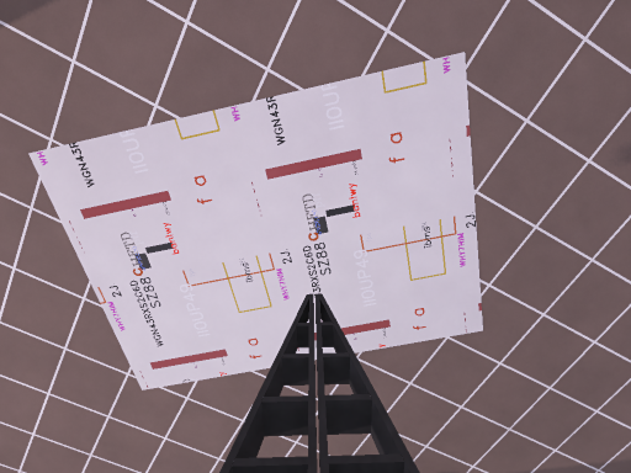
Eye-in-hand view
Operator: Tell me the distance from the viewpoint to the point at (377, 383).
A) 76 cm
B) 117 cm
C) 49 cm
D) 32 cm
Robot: D
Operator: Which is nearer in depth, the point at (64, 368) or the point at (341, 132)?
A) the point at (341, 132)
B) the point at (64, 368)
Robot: A
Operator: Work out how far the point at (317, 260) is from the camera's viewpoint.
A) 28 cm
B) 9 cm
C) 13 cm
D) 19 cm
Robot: A
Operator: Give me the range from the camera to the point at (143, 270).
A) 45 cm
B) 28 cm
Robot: B
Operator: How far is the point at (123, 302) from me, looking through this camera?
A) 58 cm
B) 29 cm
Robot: B
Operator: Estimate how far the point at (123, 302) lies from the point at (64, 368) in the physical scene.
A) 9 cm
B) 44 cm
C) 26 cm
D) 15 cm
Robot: A
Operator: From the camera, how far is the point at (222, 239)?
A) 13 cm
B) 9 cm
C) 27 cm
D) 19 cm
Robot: C
